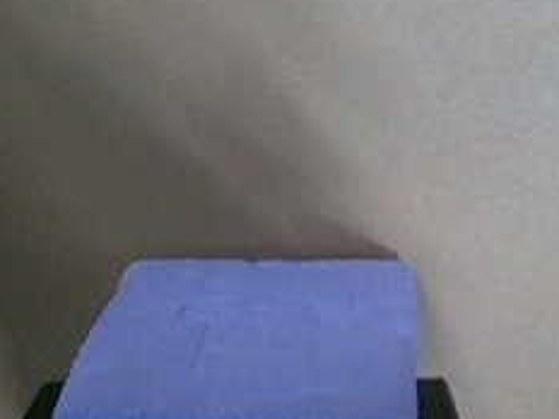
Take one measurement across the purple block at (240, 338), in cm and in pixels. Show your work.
True span ≈ 5.5 cm
Endpoints: (89, 335), (414, 342)
Span in the image = √((414 - 89)² + (342 - 335)²) = 325 px
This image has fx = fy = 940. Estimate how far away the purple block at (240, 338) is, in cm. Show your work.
Distance from the camera = focal length × true span / span in the image = 940 × 5.5 / 325 = 15.9 cm
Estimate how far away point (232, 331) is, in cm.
15.7
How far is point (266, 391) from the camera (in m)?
0.139
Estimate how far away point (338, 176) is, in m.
0.191
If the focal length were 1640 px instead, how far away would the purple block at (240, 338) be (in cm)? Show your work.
Distance from the camera = focal length × true span / span in the image = 1640 × 5.5 / 325 = 27.8 cm
